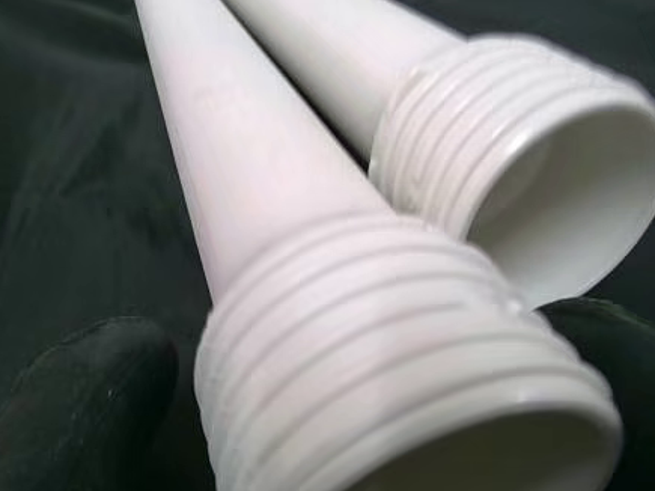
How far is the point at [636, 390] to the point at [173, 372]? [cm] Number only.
5.8
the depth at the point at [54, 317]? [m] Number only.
0.129
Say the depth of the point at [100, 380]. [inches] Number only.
2.7
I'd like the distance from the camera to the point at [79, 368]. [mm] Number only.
68
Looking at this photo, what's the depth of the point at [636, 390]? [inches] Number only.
2.7
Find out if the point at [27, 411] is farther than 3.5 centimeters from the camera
yes
